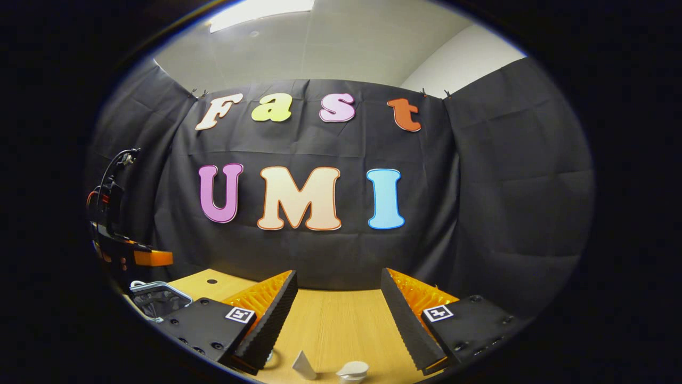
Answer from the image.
Would the spot at pixel x=307, y=315 be farther from the viewpoint than the spot at pixel x=427, y=205? True or false?

False

What's the z-distance of the spot at pixel x=349, y=191 from the camera?

0.790 metres

Can you estimate how far the spot at pixel x=427, y=205 is from the spot at pixel x=395, y=116?

0.621 metres

Distance, the spot at pixel x=279, y=93 to the spot at pixel x=349, y=191?

0.827 metres

Can you tell how far the spot at pixel x=399, y=215 is from the camera?

0.788 metres

What is the distance between the camera and the spot at pixel x=395, y=116?

0.886 metres

Is the spot at pixel x=299, y=87 less than 0.52 metres from the camera? True or false?

False

